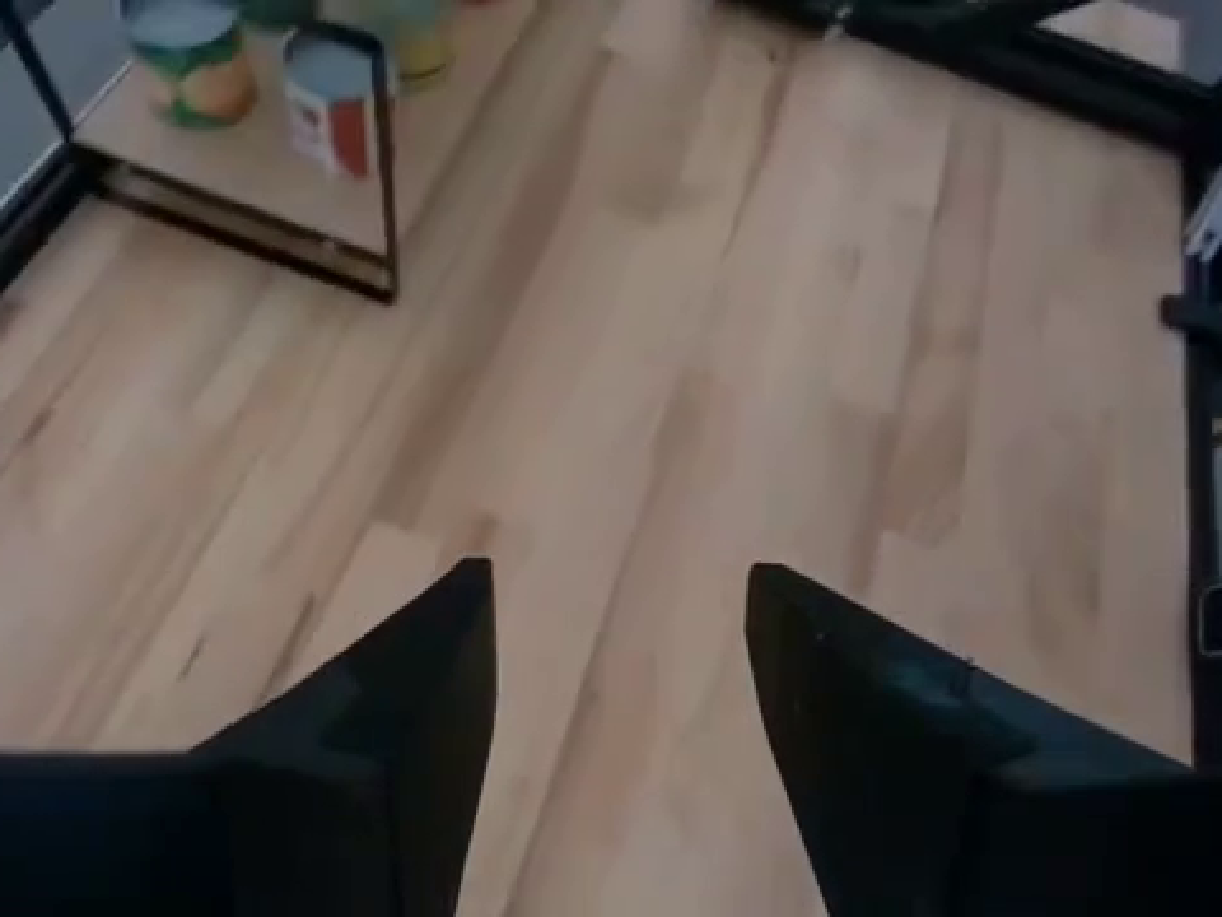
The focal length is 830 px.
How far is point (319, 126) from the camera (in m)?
0.46
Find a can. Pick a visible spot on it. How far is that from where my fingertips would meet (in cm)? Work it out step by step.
Where the fingertips would meet: pixel (639, 610), depth: about 11.0 cm
Can: pixel (187, 39), depth: about 43.9 cm
Forward = object depth - fingertip depth = 43.9 - 11.0 = 32.9 cm
Right of the fingertips: about -21.2 cm
Down from the fingertips: about -24.8 cm
Distance = sqrt(forward^2 + right^2 + down^2) = sqrt(32.9^2 + (-21.2)^2 + (-24.8)^2) = 46.3 cm
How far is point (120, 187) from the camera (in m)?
0.49
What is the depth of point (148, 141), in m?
0.47
